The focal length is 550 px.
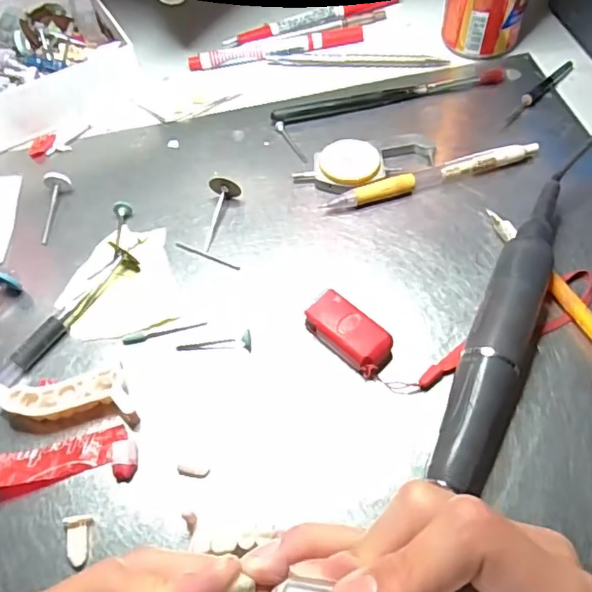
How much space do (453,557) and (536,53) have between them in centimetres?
40.1

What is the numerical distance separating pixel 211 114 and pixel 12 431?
25.3cm

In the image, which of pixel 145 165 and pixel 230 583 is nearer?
pixel 230 583

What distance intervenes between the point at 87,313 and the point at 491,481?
221 mm

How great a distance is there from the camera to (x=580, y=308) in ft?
0.935

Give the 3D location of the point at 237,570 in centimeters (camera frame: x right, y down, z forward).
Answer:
(-1.9, 8.7, 17.5)

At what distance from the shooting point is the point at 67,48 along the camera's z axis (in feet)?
1.415

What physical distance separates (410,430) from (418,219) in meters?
0.133

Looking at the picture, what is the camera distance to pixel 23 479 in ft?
0.817

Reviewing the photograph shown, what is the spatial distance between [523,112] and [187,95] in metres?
0.243

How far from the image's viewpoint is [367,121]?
382mm

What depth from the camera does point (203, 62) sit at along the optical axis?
0.426m

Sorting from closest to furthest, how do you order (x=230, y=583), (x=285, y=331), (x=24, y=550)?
1. (x=230, y=583)
2. (x=24, y=550)
3. (x=285, y=331)

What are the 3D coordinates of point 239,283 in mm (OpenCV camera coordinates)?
(-32, -7, 312)

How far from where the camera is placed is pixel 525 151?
0.349m

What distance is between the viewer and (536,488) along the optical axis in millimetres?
245

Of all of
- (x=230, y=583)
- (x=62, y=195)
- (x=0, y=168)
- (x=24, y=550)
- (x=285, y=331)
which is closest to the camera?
(x=230, y=583)

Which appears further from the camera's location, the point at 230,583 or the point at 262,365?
the point at 262,365

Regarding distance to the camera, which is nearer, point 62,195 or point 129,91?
point 62,195

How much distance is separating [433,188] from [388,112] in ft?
0.259

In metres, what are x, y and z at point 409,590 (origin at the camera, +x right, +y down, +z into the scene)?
(0.029, 0.077, 0.144)

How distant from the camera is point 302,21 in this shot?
446 mm

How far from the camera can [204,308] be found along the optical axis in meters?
0.303
